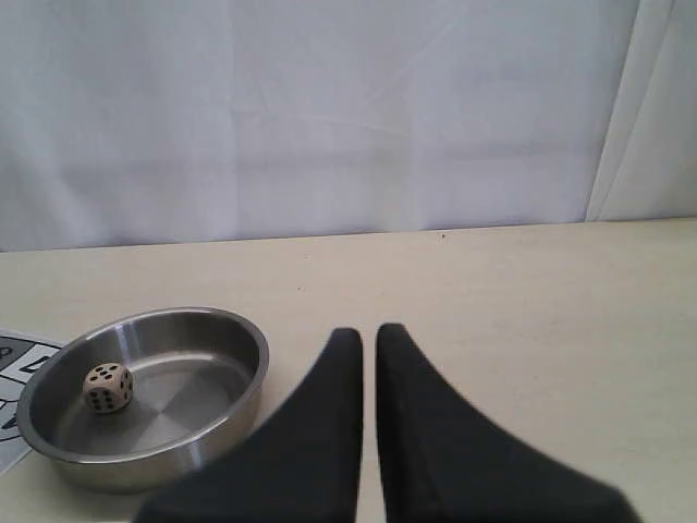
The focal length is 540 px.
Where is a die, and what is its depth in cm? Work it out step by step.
Pixel: (109, 389)
Opposite edges: (107, 363), (107, 413)
Apparent size = 413 - 363 = 50 px
Actual size ≈ 3.9 cm
Depth = focal length * actual size / apparent size = 540 * 3.9 / 50 = 42.1 cm
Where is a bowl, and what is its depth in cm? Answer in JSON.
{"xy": [142, 463], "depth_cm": 33.9}
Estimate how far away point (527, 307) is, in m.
0.554
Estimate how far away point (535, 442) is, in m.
0.390
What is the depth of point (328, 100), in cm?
66.7
